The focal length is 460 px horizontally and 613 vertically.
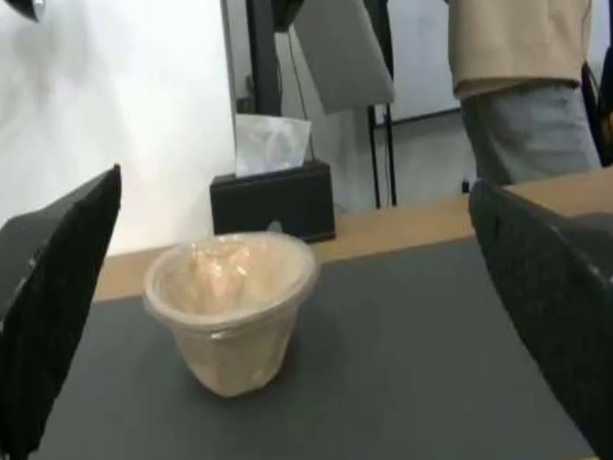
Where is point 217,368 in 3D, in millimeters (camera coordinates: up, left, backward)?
(-79, 68, -346)

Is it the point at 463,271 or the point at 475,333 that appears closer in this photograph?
the point at 475,333

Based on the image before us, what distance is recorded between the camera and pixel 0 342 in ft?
0.243

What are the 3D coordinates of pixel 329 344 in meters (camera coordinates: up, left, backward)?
(-0.080, -0.021, -0.435)

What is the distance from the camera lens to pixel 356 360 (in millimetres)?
406

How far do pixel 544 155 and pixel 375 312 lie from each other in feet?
3.301

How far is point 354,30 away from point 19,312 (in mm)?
1981

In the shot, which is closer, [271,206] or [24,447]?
[24,447]

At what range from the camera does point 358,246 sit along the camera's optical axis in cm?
70.6

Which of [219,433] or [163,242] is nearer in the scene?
[219,433]

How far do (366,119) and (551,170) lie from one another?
1.824 m

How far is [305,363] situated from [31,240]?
33.5cm

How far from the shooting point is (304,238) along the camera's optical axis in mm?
752

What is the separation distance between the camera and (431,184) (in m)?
3.078

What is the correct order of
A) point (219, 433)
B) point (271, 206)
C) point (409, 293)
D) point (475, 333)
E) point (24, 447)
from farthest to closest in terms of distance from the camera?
point (271, 206) > point (409, 293) > point (475, 333) > point (219, 433) > point (24, 447)

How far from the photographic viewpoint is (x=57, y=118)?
0.840 metres

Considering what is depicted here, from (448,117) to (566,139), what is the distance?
182.9 centimetres

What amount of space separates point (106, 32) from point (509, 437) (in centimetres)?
83.7

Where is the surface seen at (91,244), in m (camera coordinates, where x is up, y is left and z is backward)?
(-0.003, 0.054, -0.108)

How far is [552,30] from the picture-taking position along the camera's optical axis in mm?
1201

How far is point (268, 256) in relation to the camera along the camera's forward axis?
0.473 m

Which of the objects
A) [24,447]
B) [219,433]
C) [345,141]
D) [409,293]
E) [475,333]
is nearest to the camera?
[24,447]

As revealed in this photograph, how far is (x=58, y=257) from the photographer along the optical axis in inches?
3.64
